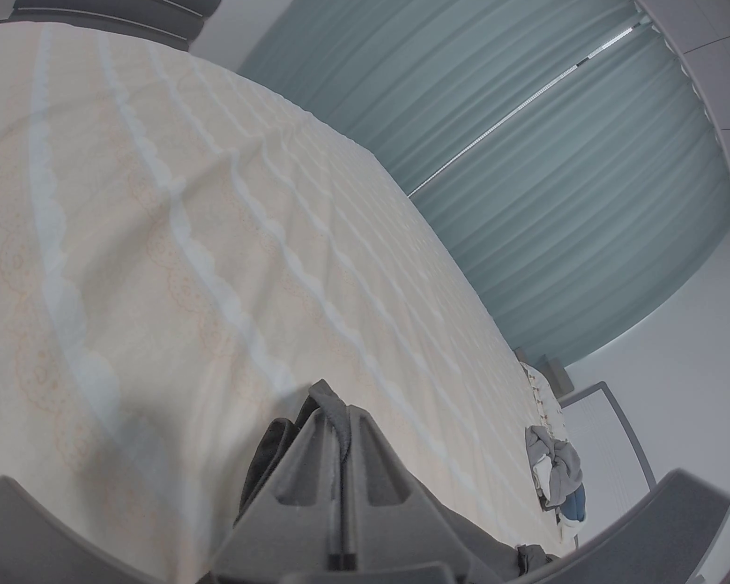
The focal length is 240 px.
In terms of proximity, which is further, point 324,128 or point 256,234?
point 324,128

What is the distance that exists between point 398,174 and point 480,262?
73.7 centimetres

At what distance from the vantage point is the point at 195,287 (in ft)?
0.36

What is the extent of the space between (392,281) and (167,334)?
27.8 centimetres

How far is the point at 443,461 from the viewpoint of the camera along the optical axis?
0.20 metres

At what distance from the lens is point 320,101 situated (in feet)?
4.26

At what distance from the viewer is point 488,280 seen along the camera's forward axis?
1.48 meters

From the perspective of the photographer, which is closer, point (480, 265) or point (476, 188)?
point (476, 188)

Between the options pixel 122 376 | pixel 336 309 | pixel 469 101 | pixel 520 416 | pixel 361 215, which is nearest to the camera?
pixel 122 376

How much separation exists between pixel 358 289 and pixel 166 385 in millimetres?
189

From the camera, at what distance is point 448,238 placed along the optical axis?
4.740 feet

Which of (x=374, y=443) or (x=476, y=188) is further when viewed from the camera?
(x=476, y=188)

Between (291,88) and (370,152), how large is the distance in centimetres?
78.1

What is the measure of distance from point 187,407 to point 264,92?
1.950 feet

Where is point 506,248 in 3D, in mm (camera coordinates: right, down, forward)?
(867, -258, 1378)

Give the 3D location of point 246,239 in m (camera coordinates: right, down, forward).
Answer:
(-0.083, -0.037, 0.157)

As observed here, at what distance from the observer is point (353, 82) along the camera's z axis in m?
1.21

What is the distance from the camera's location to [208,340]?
0.10m

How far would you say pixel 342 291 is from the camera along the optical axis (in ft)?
0.73

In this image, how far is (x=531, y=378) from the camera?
48.49 inches

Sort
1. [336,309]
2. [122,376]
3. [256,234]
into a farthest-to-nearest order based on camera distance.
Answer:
1. [336,309]
2. [256,234]
3. [122,376]

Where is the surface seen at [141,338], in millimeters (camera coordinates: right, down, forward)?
(-93, 20, 76)

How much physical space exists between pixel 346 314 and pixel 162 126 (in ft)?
0.75
